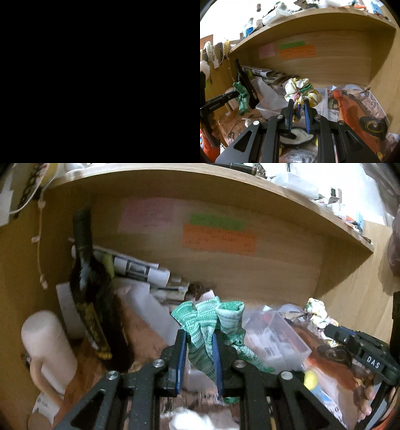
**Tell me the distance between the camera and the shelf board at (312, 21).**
It's about 0.163 m away.

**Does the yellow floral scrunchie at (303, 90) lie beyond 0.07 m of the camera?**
yes

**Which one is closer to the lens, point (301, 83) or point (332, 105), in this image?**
I'd say point (301, 83).

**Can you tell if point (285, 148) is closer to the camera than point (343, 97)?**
yes

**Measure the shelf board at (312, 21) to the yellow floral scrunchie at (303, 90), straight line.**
0.191 m

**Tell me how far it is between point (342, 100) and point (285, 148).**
About 0.312 m apart.

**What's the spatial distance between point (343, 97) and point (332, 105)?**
Looks like 0.093 m.

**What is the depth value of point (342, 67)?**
Close to 0.340 m.

